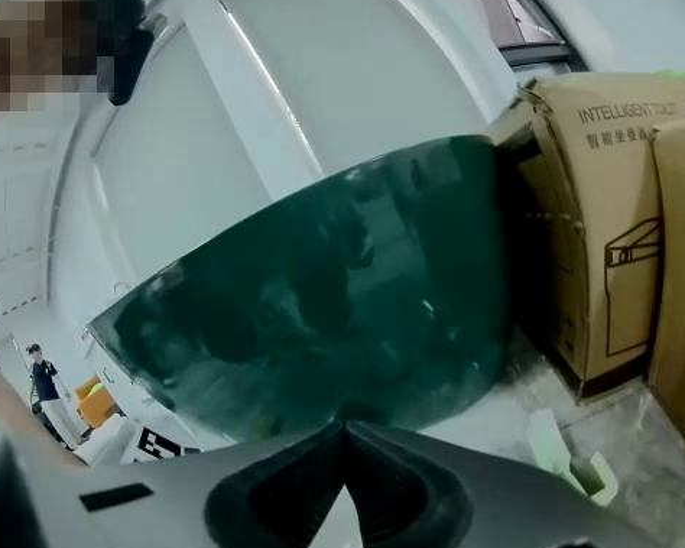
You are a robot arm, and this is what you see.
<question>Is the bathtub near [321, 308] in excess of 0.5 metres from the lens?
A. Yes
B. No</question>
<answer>B</answer>
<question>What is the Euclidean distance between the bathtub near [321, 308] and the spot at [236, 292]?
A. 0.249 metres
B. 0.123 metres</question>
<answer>B</answer>
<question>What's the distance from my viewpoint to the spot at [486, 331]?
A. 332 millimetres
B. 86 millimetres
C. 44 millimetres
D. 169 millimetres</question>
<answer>A</answer>
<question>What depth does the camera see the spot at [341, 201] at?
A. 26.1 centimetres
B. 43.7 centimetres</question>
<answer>A</answer>
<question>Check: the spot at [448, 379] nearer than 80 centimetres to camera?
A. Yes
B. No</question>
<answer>A</answer>
